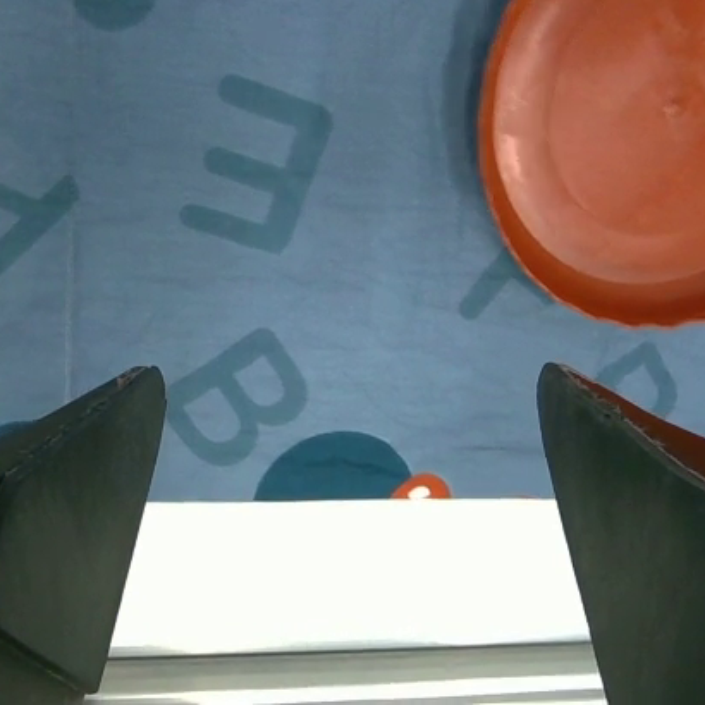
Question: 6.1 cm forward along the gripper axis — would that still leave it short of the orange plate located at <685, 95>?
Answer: Yes

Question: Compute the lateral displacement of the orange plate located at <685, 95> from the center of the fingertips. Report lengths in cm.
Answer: 13.1 cm to the right.

